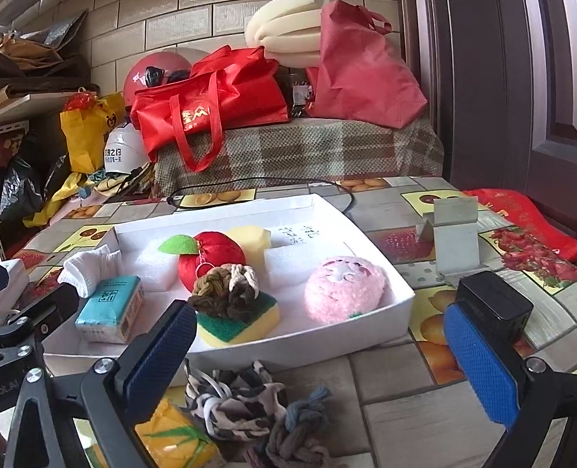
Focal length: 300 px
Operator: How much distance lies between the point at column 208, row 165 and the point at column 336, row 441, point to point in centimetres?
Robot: 67.2 centimeters
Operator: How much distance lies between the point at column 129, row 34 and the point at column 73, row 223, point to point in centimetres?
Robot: 80.4 centimeters
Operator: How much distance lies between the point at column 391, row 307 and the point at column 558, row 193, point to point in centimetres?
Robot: 58.8 centimeters
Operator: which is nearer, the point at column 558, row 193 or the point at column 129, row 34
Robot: the point at column 558, row 193
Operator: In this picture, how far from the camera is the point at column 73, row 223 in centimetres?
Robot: 52.6 centimeters
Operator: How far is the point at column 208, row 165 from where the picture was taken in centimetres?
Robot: 70.6 centimeters
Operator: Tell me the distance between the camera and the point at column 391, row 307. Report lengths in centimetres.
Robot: 19.5 centimeters
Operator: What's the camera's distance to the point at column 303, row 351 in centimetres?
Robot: 19.1 centimeters
